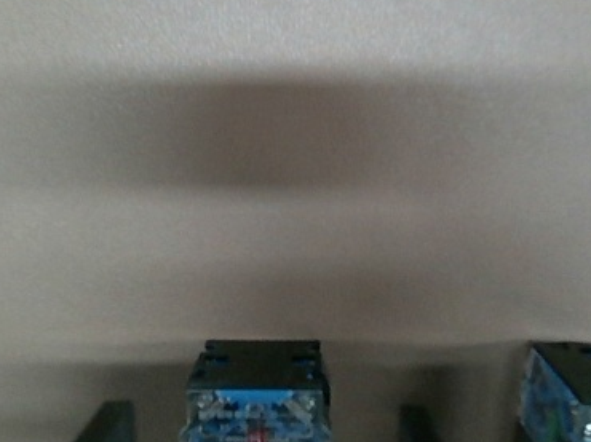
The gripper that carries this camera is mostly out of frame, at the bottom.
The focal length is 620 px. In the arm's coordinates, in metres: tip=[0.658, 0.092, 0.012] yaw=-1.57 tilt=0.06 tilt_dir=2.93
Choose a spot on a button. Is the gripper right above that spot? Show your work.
Button: at (257, 438)
Spot straight below the gripper: (270, 433)
Error right in the image ≈ -0.002 m
Error up in the image ≈ 0.008 m
Image right, in the arm's axes = (cos(yaw), sin(yaw)) = (cos(-1.57), sin(-1.57)) = (0.001, -1.000)
Image up, in the arm's axes = (-sin(yaw), cos(yaw)) = (1.000, 0.001)
Move = error right × image right + error up × image up = -0.002 × (0.001, -1.000) + 0.008 × (1.000, 0.001) = (0.008, 0.002) m
Goal = tip + move = (0.658, 0.092) + (0.008, 0.002) = (0.666, 0.094) m
Distance to move = √(0.008² + 0.002²) = 0.008 m
Lined up (within 0.02 m)? 0.008 < 0.02, so yes
